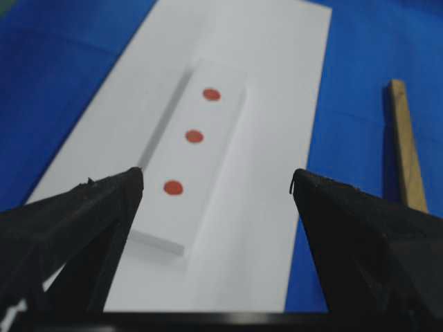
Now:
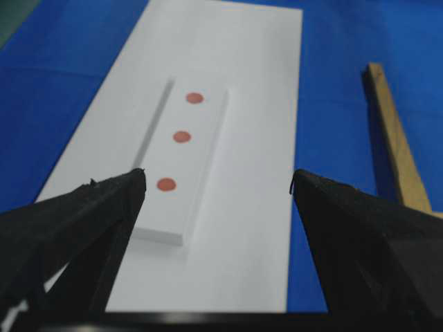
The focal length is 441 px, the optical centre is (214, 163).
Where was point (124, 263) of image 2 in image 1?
[121, 266]
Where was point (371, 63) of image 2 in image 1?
[394, 80]
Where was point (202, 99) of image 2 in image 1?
[219, 96]
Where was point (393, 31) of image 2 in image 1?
[420, 46]
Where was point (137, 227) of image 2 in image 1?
[137, 230]
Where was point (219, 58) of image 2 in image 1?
[240, 51]
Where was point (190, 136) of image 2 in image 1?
[202, 137]
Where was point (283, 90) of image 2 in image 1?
[302, 97]
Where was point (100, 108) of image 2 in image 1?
[111, 90]
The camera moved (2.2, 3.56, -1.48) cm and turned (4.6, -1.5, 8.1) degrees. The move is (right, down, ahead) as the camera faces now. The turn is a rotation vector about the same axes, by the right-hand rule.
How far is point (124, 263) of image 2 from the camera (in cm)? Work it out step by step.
In image 1: (121, 266)
Lens distortion: small
Corrected for the turn = (121, 266) rotated by (-4.6, 1.5, -8.1) degrees = (149, 315)
Shift in y = 315 − 263 = 52 px
Pixels from centre = 315 − 163 = 152 px
Depth = (focal length × move down − pixels from centre × move ahead) / shift = (441 × 3.56 − 152 × (-1.48)) / 52 = (1569.96 − (-224.96)) / 52 = 1794.92 / 52 = 34.5 cm
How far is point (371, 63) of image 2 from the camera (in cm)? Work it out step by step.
In image 1: (394, 80)
Lens distortion: small
Corrected for the turn = (394, 80) rotated by (-4.6, 1.5, -8.1) degrees = (394, 90)
Shift in y = 90 − 63 = 27 px
Pixels from centre = 90 − 163 = -73 px
Depth = (focal length × move down − pixels from centre × move ahead) / shift = (441 × 3.56 − (-73) × (-1.48)) / 27 = (1569.96 − 108.04) / 27 = 1461.92 / 27 = 54.1 cm
